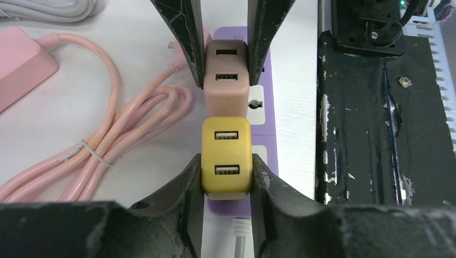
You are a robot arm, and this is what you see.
| the yellow plug @ (227, 163)_width | 1.0in |
| length estimate for the yellow plug @ (227, 163) | 1.7in |
| distance between the pink plug @ (179, 64) and the yellow plug @ (227, 163) | 4.6in |
